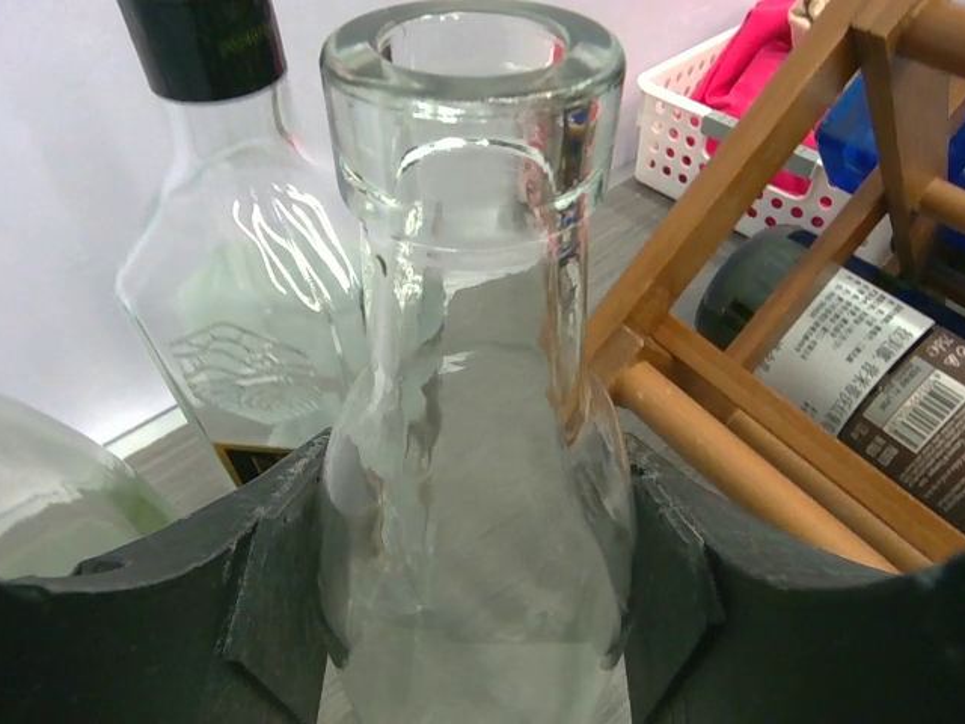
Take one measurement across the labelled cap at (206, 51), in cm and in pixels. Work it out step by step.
Actual size ≈ 2.8 cm
Edges: (137, 51), (282, 51)
Apparent size = 282 − 137 = 145 px
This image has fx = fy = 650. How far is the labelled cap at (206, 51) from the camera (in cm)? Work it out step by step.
Distance from the camera = focal length × actual size ÷ apparent size = 650 × 2.8 ÷ 145 = 12.6 cm
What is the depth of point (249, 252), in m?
0.155
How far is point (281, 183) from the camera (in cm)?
15.3
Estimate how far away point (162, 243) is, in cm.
15.8
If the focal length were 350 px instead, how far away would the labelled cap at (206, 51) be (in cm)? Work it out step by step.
Distance from the camera = focal length × actual size ÷ apparent size = 350 × 2.8 ÷ 145 = 6.8 cm
